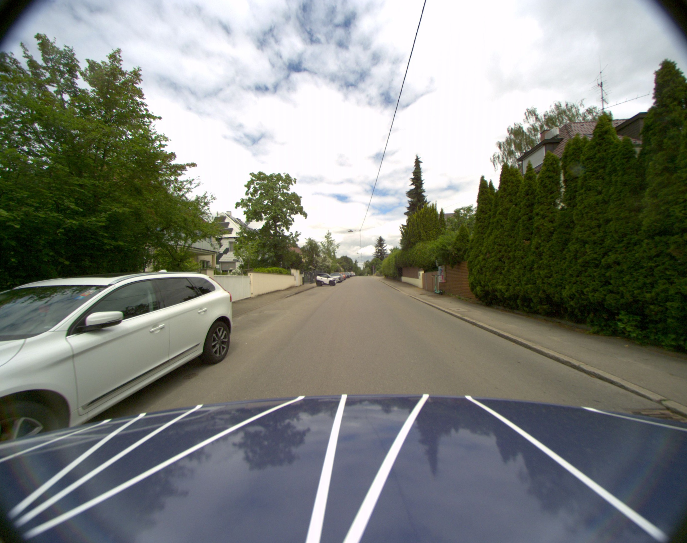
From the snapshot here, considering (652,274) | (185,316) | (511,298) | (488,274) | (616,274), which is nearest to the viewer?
(185,316)

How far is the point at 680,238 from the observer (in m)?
3.89

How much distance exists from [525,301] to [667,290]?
3.51 m

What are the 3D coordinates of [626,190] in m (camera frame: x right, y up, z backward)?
(5.47, 1.62, -4.69)

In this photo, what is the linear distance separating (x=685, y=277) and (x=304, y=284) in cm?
2797

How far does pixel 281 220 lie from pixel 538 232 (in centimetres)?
2261

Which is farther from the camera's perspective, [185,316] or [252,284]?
[252,284]

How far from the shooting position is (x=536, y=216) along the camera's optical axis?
6.81 m

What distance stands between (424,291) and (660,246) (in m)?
13.9

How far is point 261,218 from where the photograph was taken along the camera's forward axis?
89.9 feet

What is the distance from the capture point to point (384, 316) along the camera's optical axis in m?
8.88

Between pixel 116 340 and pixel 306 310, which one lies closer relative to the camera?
pixel 116 340

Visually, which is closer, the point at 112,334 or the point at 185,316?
the point at 112,334

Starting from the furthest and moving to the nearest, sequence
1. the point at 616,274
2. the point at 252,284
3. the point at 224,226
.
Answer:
the point at 224,226, the point at 252,284, the point at 616,274

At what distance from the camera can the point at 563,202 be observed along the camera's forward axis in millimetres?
6360

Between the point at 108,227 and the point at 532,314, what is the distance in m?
12.1

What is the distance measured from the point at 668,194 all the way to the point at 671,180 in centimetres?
23

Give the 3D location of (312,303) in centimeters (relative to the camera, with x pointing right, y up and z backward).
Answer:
(-183, -163, -1355)

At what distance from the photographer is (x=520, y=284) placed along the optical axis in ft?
24.5

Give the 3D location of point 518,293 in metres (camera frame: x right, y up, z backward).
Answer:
(5.42, -0.62, -7.54)

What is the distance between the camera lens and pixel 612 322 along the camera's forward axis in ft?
17.0

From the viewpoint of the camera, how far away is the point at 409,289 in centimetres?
1920

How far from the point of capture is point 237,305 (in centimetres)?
1302
